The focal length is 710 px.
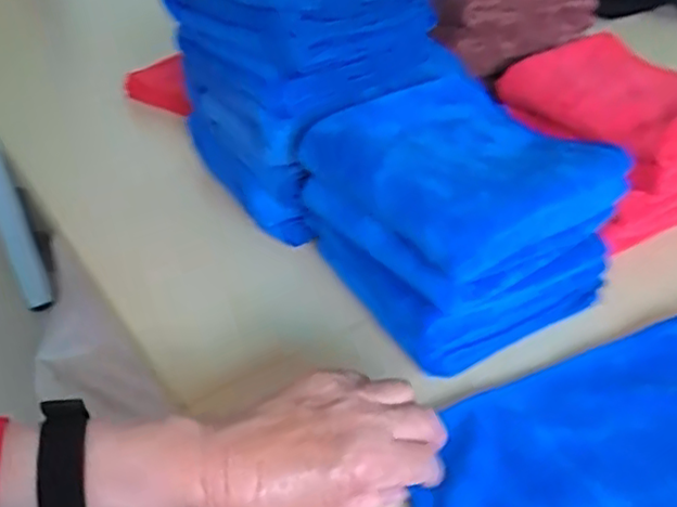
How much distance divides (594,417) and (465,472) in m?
0.096

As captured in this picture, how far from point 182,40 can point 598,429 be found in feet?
1.524

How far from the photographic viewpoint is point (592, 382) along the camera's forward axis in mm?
468

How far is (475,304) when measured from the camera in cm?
45.4

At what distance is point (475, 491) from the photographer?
40.5 cm

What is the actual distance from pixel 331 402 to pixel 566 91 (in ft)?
1.148

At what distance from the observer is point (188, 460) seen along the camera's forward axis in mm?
350

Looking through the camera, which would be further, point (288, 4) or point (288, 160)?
point (288, 160)

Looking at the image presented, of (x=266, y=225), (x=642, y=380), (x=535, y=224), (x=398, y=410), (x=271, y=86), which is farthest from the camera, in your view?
(x=266, y=225)

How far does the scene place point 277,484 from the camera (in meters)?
0.352

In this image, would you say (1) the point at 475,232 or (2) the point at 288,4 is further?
(2) the point at 288,4

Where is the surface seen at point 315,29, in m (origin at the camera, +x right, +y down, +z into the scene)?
(-0.017, -0.159, 0.503)

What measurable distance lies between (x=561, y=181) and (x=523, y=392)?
14.0 cm

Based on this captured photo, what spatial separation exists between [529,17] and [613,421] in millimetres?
376

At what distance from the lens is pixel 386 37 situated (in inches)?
21.93

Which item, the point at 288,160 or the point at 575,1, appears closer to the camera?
the point at 288,160

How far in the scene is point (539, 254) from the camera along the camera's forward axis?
1.521 feet

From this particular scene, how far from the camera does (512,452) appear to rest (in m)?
0.429

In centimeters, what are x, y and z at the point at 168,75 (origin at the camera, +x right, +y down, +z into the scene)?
(-21.3, -22.4, 88.6)

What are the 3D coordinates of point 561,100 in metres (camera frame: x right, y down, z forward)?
(0.183, -0.126, 0.580)

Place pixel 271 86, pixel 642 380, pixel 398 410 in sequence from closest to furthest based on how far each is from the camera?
pixel 398 410 < pixel 642 380 < pixel 271 86

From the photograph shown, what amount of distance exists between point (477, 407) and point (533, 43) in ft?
1.234

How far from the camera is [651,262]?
2.035 feet
